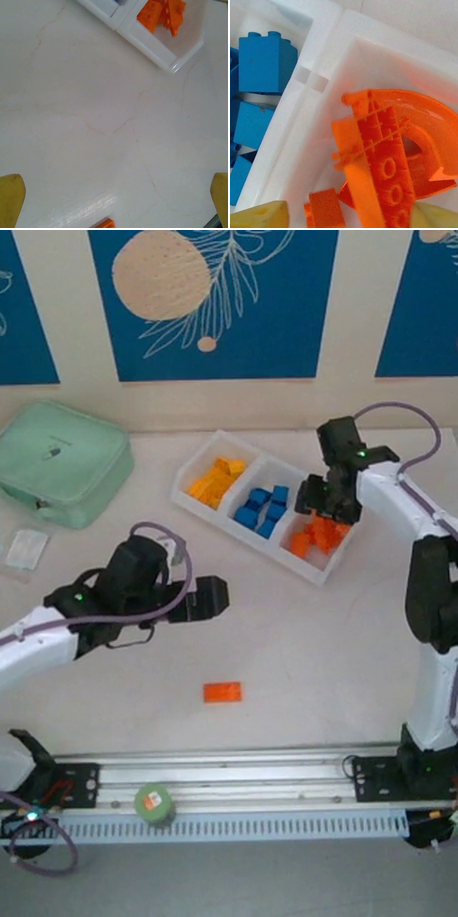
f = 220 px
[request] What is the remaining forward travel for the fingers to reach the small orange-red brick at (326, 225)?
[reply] Approx. 3.0 cm.
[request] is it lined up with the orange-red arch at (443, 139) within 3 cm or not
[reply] No.
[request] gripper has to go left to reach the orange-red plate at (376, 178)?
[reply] No.
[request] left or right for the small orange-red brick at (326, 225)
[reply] Left.
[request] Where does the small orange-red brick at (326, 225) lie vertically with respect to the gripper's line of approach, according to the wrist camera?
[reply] Down by 4.4 cm.
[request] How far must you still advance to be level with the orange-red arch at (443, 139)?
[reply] Approx. 5.1 cm.
